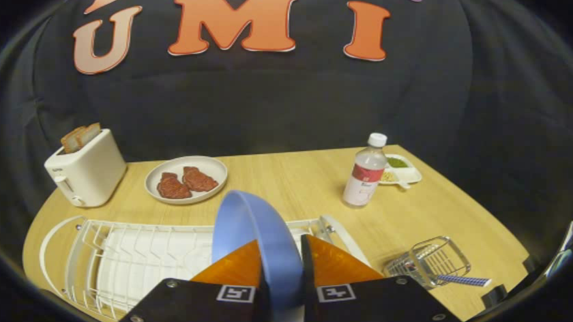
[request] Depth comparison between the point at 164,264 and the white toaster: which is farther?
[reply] The white toaster.
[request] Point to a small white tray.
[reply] 405,173
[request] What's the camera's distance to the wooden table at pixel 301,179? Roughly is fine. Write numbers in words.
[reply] Fifty-two centimetres.
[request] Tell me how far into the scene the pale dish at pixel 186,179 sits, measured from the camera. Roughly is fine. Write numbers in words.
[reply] Forty-eight centimetres.
